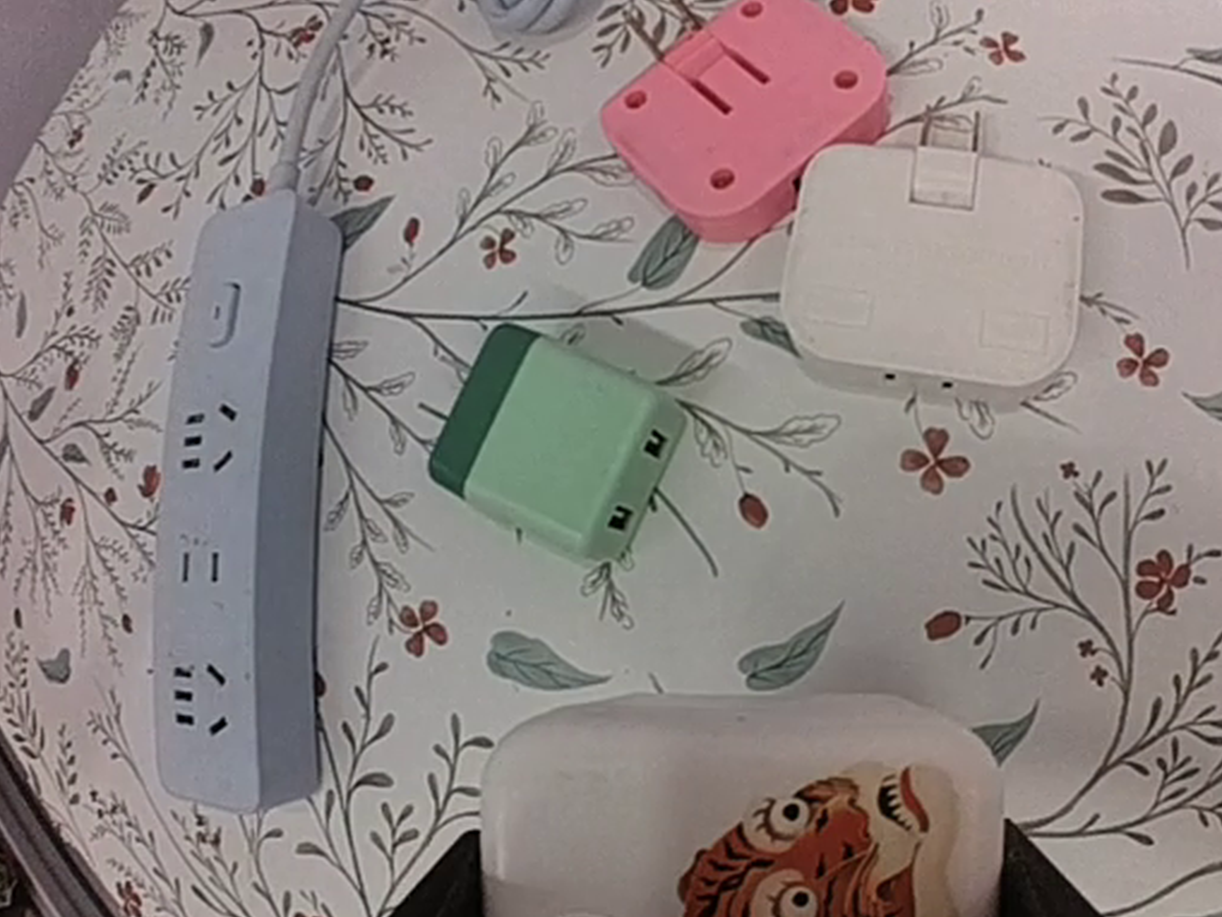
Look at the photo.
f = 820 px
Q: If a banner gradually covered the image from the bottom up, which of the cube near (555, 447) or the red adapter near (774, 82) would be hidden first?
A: The cube
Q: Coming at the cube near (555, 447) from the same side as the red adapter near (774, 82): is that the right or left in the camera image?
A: Right
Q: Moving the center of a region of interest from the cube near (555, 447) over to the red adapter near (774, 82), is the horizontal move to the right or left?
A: Right
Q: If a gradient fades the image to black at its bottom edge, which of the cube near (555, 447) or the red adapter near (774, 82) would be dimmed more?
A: The cube
